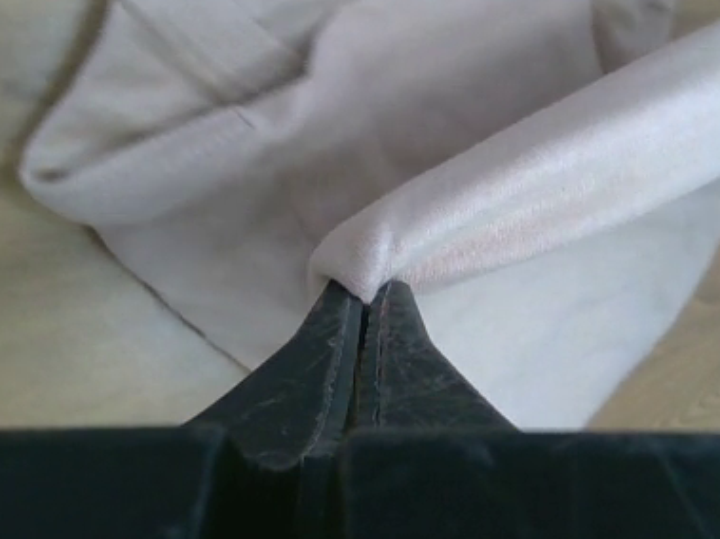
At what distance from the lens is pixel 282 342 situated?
0.808 ft

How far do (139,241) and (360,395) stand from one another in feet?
0.474

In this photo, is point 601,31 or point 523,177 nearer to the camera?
point 523,177

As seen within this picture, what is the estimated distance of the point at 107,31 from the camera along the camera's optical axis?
201 mm

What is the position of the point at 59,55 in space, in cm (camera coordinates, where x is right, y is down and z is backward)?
(-7.9, -5.7, -19.6)

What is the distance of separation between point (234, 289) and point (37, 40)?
0.090 m

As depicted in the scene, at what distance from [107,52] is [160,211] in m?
0.046

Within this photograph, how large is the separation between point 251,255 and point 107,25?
79 mm

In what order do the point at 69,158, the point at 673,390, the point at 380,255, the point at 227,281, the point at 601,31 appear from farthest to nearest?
the point at 673,390, the point at 601,31, the point at 227,281, the point at 69,158, the point at 380,255

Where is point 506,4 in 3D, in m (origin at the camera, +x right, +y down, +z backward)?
(0.056, -0.101, -0.274)

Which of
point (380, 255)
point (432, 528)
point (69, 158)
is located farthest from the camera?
point (69, 158)

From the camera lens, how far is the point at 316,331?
4.41 inches

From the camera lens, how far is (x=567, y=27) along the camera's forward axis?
29.1cm

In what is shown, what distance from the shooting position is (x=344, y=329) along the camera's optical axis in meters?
0.112

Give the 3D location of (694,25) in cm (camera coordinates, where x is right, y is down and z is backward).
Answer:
(16.7, -12.2, -35.4)

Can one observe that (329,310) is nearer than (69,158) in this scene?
Yes

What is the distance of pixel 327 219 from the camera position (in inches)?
9.65

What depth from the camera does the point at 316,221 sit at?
0.799 feet

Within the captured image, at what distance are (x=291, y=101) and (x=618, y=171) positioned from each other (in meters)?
0.106

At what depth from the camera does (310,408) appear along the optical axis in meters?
0.084

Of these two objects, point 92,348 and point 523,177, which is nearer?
point 523,177

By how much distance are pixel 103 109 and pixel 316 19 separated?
2.90 inches

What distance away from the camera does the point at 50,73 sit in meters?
0.196
